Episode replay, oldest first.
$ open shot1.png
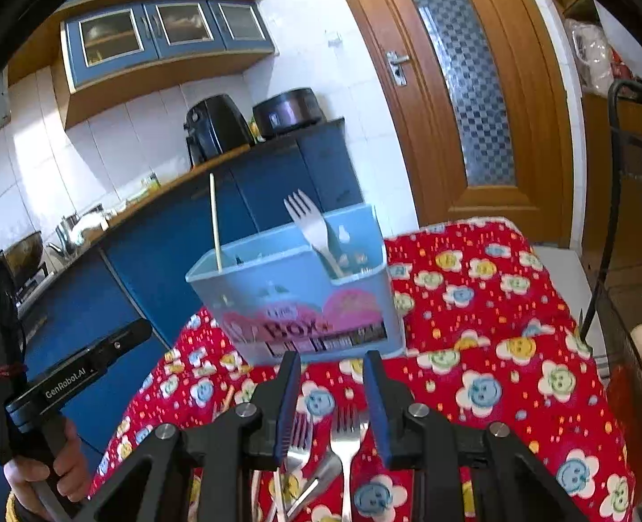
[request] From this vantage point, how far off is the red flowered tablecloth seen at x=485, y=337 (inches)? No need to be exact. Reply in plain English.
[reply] The distance from the camera to the red flowered tablecloth seen at x=485, y=337 is 9 in.
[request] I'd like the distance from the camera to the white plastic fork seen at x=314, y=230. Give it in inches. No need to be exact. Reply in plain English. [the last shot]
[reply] Along the camera's viewing axis, the white plastic fork seen at x=314, y=230 is 10 in out.
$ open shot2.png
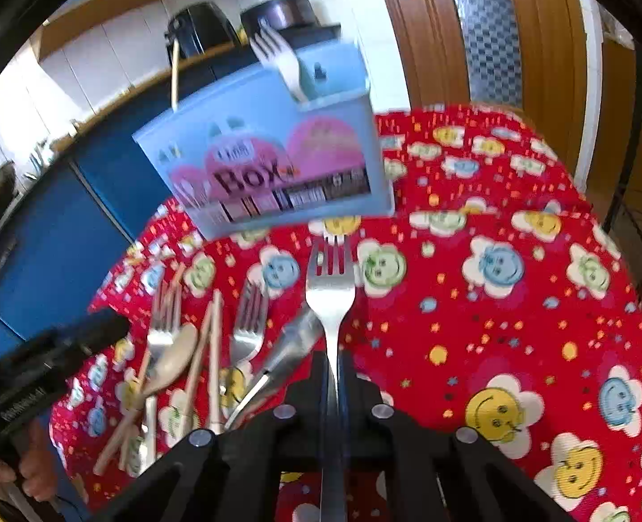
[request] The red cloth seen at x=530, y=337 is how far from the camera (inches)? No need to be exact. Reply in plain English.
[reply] The red cloth seen at x=530, y=337 sits 4 in from the camera.
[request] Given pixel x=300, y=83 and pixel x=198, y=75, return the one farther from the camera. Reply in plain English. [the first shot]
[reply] Between pixel x=300, y=83 and pixel x=198, y=75, the greater distance from the camera belongs to pixel x=300, y=83.
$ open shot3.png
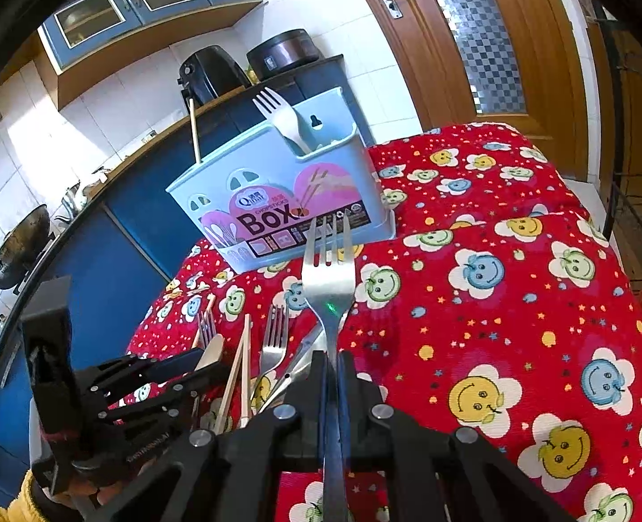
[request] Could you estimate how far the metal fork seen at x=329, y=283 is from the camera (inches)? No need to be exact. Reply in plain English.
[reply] Seen from the camera, the metal fork seen at x=329, y=283 lies at a depth of 6 in.
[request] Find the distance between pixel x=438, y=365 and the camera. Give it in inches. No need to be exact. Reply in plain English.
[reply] In this image, the depth of pixel x=438, y=365 is roughly 5 in.
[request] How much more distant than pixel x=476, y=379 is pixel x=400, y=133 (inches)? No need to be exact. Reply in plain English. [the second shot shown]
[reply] Along the optical axis, pixel x=400, y=133 is offset behind pixel x=476, y=379 by 8 in.
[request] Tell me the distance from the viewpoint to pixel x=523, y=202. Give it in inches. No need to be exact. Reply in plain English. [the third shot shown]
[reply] Along the camera's viewing axis, pixel x=523, y=202 is 8 in out.
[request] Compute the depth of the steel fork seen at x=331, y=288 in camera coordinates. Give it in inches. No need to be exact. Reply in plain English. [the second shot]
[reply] The distance from the camera to the steel fork seen at x=331, y=288 is 5 in.
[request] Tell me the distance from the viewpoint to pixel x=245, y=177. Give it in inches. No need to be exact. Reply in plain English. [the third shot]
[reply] The camera sees pixel x=245, y=177 at a depth of 8 in.
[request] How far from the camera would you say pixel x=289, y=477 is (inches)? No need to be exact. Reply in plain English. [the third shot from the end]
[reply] The image puts pixel x=289, y=477 at a depth of 7 in.
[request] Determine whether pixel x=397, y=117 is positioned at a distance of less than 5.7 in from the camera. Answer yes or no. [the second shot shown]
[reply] no
